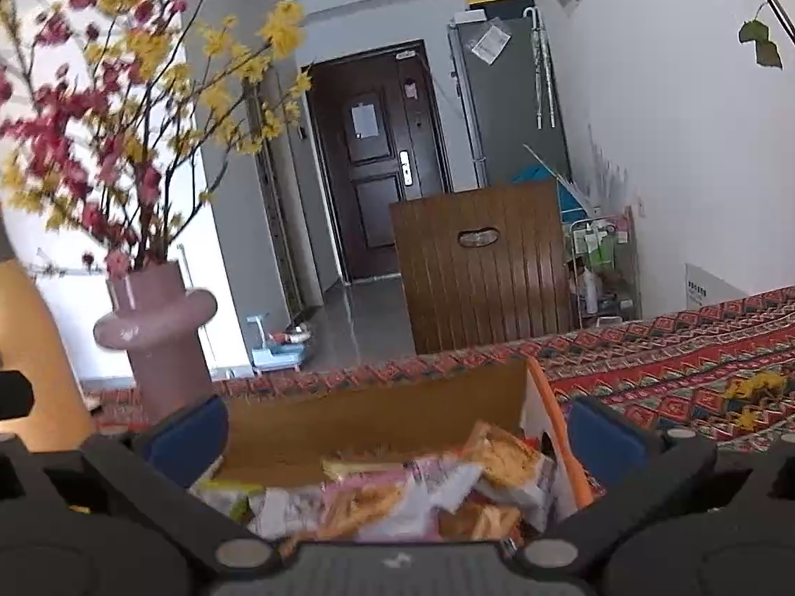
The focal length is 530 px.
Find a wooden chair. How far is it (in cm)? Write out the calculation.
Position in the image: (483, 262)
Endpoints: (402, 279), (565, 254)
Apparent size = √((565 - 402)² + (279 - 254)²) = 165 px
True size ≈ 37.9 cm
Depth = focal length · true size / apparent size = 530 · 37.9 / 165 = 121.7 cm
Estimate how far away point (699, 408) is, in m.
0.397
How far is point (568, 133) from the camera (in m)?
2.785
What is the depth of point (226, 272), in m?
2.822
